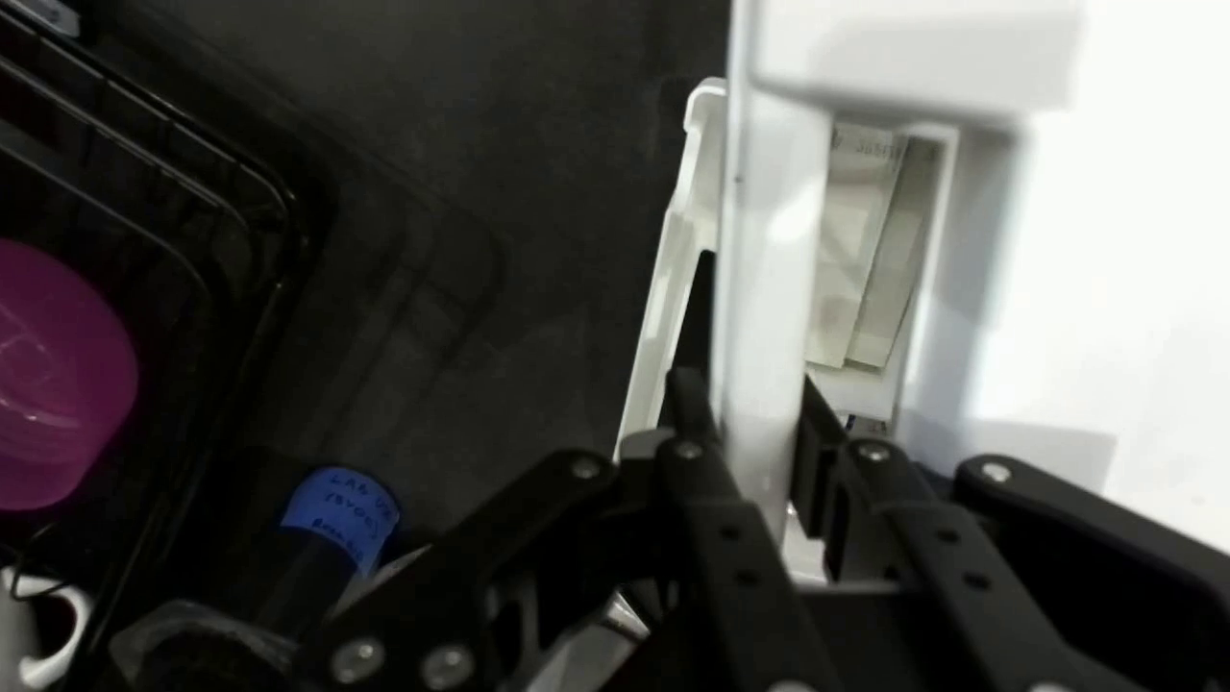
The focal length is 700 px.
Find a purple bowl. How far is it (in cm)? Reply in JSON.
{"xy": [58, 375], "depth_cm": 27.9}
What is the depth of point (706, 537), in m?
0.095
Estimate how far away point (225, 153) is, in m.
0.271
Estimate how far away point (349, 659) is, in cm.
7.9
